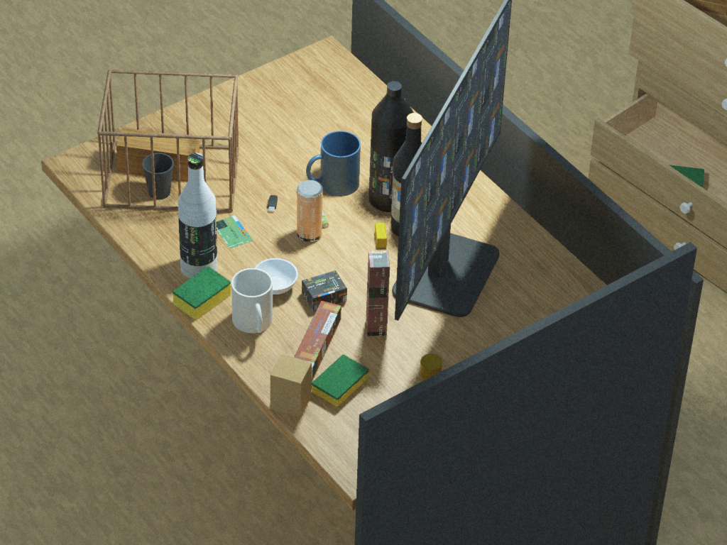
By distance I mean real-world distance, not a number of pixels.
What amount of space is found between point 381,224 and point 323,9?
1834 millimetres

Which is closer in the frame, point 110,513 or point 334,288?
point 334,288

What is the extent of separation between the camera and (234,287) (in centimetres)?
465.9

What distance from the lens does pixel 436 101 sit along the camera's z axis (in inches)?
204.91

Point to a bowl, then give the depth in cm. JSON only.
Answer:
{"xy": [280, 274], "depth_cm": 478.4}

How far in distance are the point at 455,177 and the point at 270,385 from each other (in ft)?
1.84

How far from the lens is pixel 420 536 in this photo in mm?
4512

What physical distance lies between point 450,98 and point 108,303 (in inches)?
62.82

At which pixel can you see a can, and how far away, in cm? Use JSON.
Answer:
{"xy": [309, 211], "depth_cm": 479.7}

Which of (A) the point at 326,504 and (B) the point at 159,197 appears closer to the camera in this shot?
(B) the point at 159,197

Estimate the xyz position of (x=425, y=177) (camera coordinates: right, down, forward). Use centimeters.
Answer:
(11.7, -17.9, 438.5)

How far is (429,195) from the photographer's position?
445.4 centimetres

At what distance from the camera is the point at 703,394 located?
5.57 m

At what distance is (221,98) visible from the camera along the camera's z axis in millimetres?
5185

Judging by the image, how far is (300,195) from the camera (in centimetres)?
477.7

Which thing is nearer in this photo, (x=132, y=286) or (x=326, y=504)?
(x=326, y=504)

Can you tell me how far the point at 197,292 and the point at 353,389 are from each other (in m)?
0.39

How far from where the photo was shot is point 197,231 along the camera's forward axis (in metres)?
4.68

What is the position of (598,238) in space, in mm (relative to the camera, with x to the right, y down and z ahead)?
(491, -70, 4874)
